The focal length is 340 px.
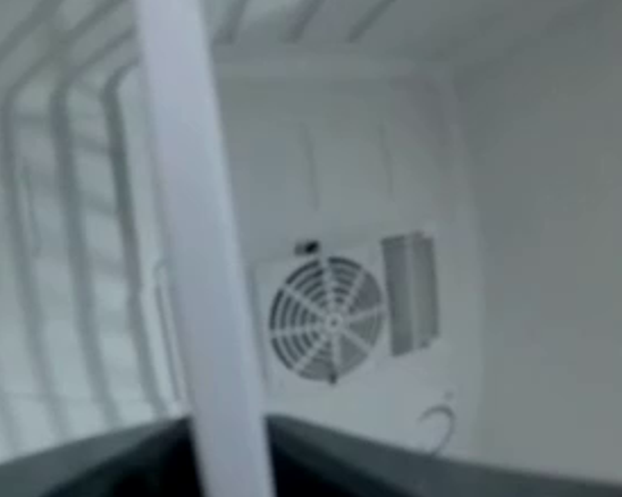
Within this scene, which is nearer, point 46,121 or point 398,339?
point 46,121

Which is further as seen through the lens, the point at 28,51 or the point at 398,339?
the point at 398,339

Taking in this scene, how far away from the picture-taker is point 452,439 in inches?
10.93

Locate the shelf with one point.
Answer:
[180, 164]

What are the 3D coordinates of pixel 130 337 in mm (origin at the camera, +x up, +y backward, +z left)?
(-52, -173, 101)

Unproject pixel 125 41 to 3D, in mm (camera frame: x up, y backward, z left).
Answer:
(108, -141, 89)

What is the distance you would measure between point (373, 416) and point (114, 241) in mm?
215

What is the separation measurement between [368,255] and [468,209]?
9.1 cm

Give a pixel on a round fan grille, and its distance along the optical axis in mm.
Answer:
(328, 314), 223 mm

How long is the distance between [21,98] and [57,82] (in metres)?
0.024

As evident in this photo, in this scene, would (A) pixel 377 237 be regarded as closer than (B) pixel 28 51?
No

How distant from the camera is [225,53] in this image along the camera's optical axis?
182 mm

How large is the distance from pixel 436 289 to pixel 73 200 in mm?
254

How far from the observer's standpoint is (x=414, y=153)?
0.250 metres

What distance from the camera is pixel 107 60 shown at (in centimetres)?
15.0

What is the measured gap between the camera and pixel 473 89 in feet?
0.759

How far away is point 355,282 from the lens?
23.1 cm

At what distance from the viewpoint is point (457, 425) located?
0.278 meters

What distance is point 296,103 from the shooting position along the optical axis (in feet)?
0.691
